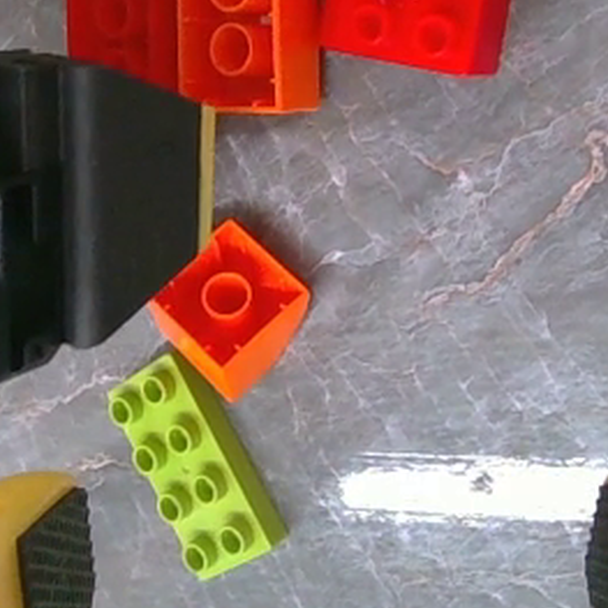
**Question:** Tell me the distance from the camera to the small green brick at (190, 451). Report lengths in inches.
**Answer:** 10.3 inches

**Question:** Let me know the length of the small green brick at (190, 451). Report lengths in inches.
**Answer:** 2.4 inches

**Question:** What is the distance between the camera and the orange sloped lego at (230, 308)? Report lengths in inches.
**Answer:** 9.5 inches

